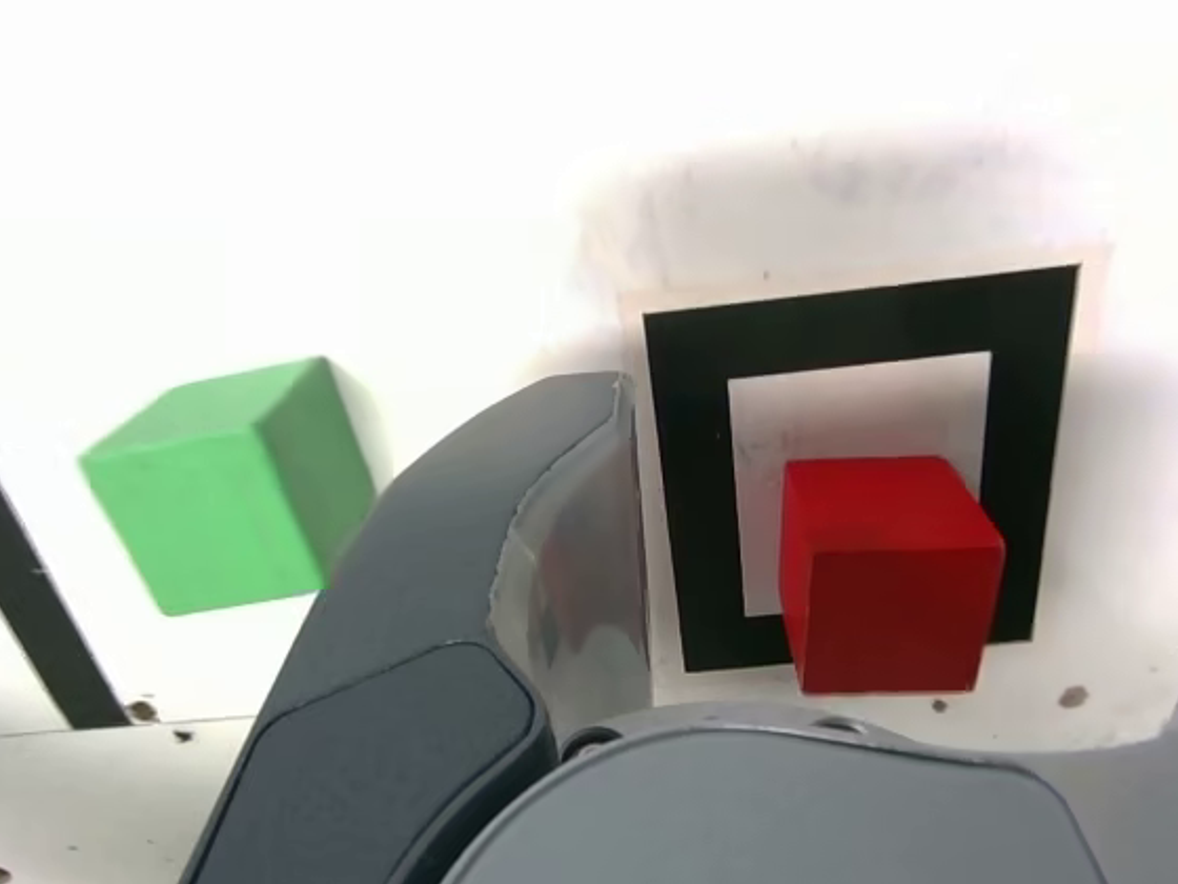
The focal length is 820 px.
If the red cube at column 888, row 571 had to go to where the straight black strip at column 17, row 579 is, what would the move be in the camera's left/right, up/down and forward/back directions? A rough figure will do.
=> 22 centimetres to the left; 1 centimetre down; 6 centimetres forward
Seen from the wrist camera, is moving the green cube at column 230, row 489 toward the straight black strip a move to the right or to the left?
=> Left
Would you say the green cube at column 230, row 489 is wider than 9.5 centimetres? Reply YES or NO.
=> NO
